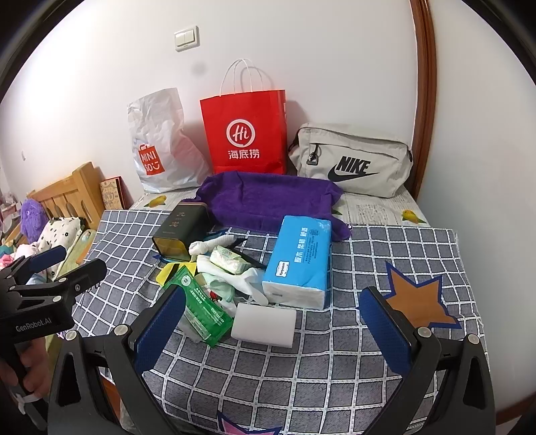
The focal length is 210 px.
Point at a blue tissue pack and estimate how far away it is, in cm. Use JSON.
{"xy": [294, 280], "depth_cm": 27.0}
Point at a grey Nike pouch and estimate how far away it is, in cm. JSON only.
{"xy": [363, 162], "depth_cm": 49.8}
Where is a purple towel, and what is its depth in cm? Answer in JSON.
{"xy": [244, 200], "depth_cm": 53.3}
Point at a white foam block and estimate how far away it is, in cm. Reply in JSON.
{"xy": [263, 325], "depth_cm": 24.5}
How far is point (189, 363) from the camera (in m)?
0.23
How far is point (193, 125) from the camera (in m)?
0.64
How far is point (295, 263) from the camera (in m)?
0.29
